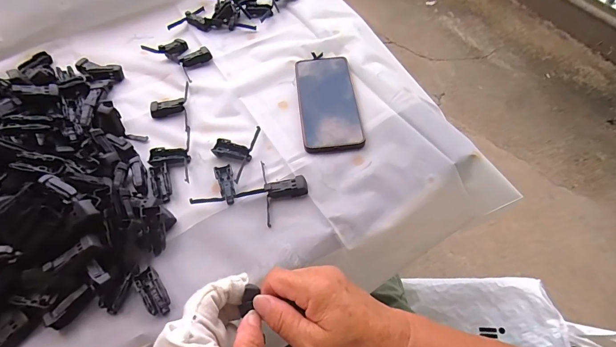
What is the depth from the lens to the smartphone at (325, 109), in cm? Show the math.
Opposite edges: (314, 53), (325, 152)
True size across the line of sight: about 13.5 cm
Size in pixels = sqrt((325 - 314)^2 + (152 - 53)^2) = 100 px
Focal length: about 360 px
Distance = focal length * true size / size in pixels = 360 * 13.5 / 100 = 48.6 cm
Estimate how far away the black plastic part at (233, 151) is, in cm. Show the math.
Opposite edges: (258, 126), (236, 183)
True size across the line of sight: about 7.6 cm
Size in pixels = sqrt((258 - 236)^2 + (183 - 126)^2) = 61 px
Distance = focal length * true size / size in pixels = 360 * 7.6 / 61 = 44.9 cm
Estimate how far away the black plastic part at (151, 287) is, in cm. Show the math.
Opposite edges: (141, 271), (165, 315)
True size across the line of sight: about 4.8 cm
Size in pixels = sqrt((165 - 141)^2 + (315 - 271)^2) = 50 px
Distance = focal length * true size / size in pixels = 360 * 4.8 / 50 = 34.6 cm
